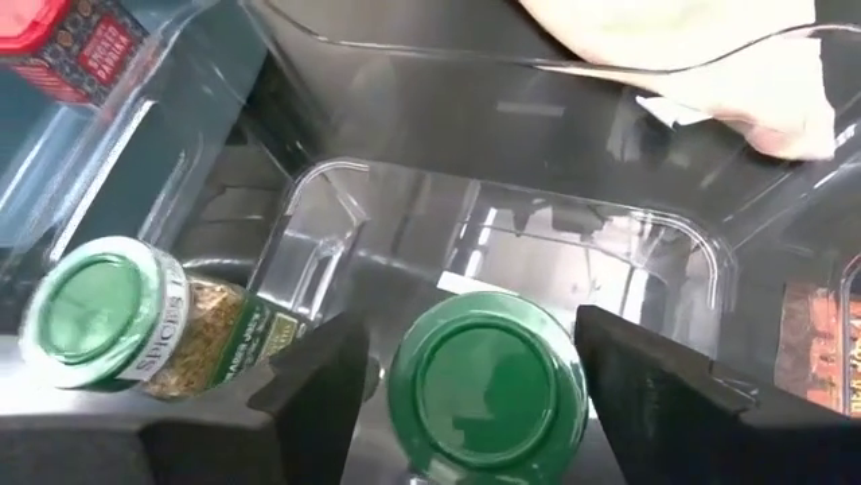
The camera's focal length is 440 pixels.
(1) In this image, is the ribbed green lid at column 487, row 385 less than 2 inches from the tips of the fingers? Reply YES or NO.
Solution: YES.
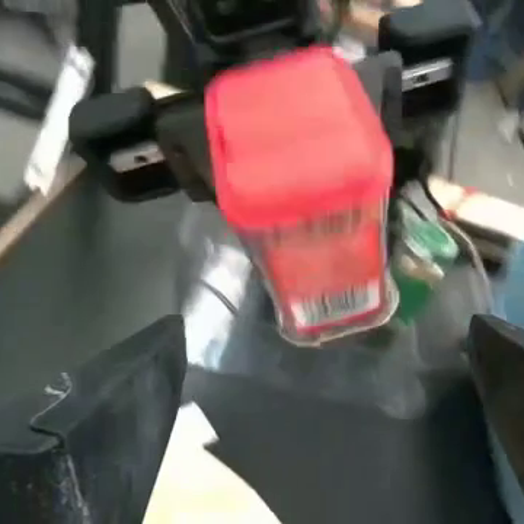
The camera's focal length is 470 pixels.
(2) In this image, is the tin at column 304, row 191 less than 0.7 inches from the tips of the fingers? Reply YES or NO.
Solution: NO.
